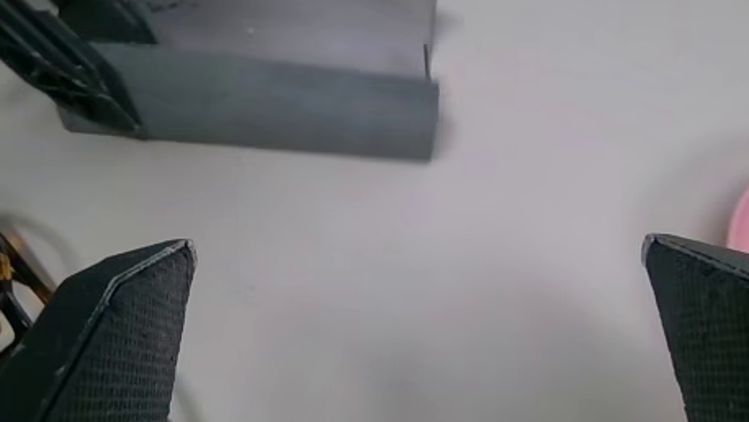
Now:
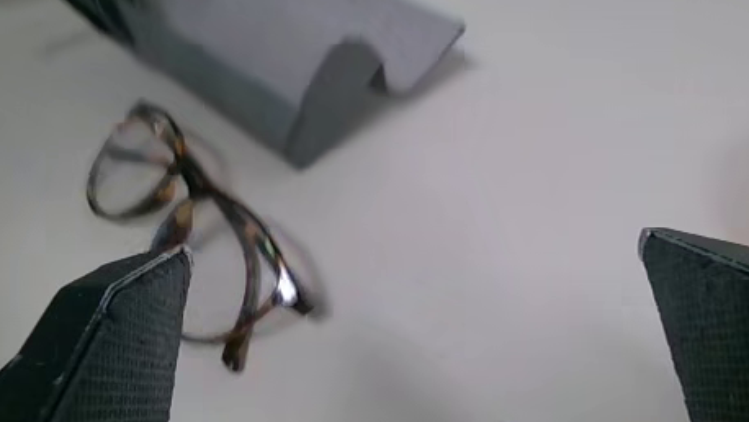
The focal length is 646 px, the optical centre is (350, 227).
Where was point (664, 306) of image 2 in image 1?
on the gripper
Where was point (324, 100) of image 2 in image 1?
moved
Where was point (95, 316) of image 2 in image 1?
on the gripper
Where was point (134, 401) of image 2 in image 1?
on the gripper
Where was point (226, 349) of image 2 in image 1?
out of view
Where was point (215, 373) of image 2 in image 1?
out of view
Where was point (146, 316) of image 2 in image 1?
on the gripper
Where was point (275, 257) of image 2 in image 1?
hidden
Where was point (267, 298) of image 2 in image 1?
out of view
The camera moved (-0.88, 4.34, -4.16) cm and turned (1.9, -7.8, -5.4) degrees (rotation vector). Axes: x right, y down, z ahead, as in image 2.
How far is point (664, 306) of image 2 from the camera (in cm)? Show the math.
In image 1: it moves with the camera, so can't triangulate
Depth ≈ 9.4 cm
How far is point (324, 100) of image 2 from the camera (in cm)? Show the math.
In image 1: it moved, so can't triangulate
Depth ≈ 26.4 cm
